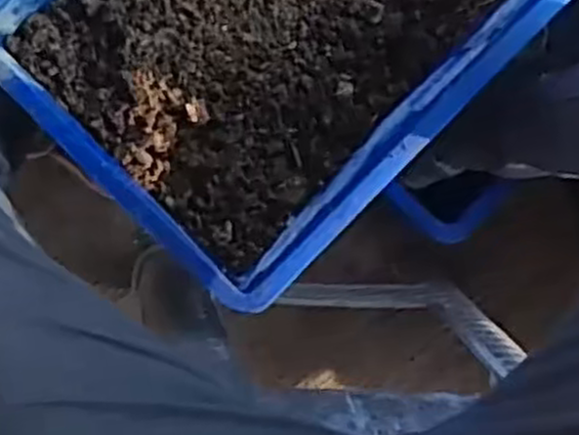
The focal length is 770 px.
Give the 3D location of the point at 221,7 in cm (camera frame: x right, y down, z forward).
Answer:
(-6.3, -19.4, 69.7)

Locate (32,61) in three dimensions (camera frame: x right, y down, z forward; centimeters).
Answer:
(-22.5, -13.8, 64.1)

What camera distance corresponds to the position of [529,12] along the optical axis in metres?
0.66

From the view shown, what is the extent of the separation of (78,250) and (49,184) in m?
0.09

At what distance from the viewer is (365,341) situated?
0.98 metres

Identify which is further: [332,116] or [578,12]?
[578,12]

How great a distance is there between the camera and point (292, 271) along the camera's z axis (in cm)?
62.6

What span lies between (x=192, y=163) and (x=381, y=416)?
27.1cm

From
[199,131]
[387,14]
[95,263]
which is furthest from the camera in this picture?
[95,263]

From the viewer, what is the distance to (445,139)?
81.2 cm

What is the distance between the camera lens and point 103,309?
1.478ft

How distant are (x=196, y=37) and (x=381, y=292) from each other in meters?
0.32

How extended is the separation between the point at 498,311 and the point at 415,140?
0.44m

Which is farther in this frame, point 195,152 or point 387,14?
point 387,14

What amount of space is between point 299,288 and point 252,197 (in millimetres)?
143

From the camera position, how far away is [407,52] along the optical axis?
0.75 m

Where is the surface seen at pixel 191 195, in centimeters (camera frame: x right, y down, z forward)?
(-8.7, -1.9, 67.8)

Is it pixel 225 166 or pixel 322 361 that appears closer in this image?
pixel 225 166

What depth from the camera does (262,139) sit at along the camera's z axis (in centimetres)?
69.4

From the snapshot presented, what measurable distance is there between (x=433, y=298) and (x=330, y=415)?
31.7cm

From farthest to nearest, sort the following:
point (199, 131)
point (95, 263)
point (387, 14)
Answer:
point (95, 263) > point (387, 14) > point (199, 131)

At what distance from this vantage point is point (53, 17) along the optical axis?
2.156 ft

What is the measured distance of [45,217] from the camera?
86.1cm
